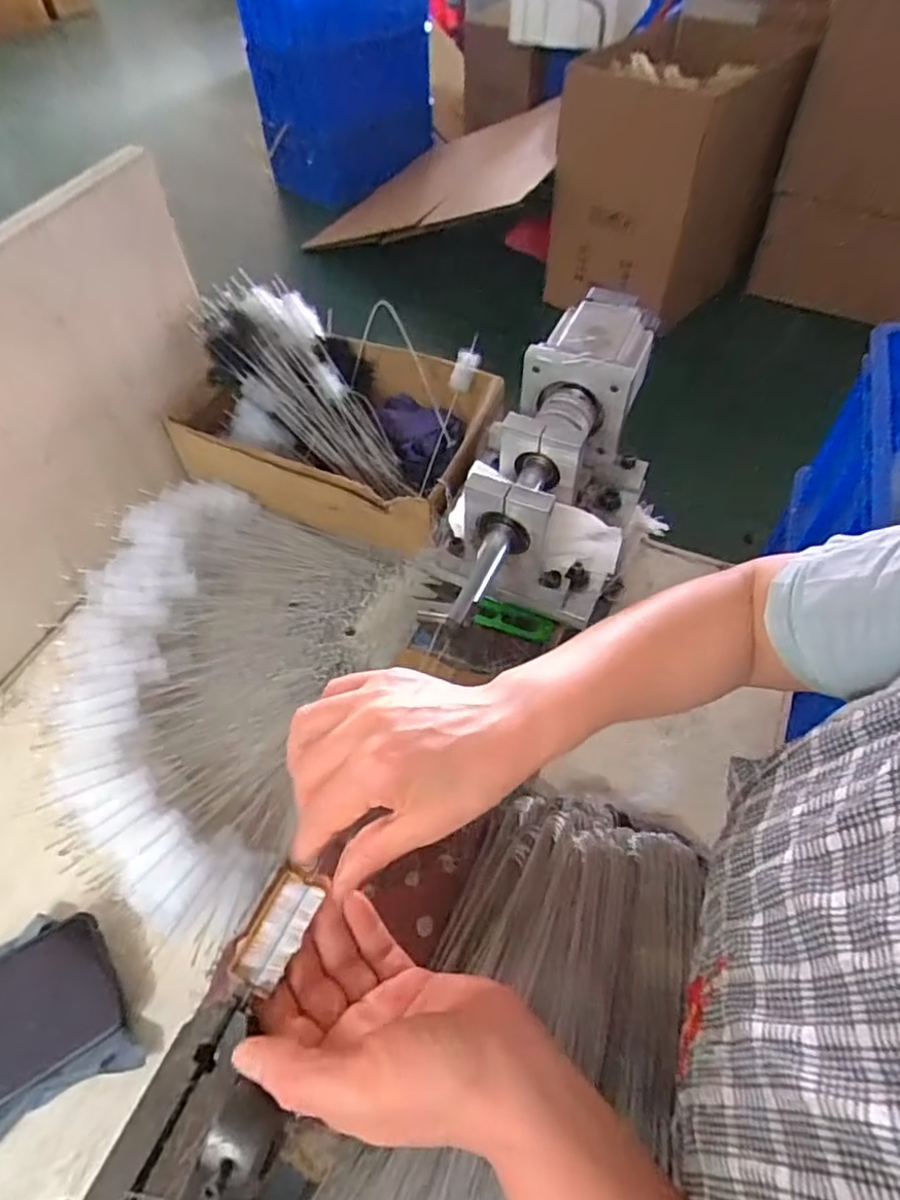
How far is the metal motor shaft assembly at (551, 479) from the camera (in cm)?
51.7
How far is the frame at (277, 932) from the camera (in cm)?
30.9
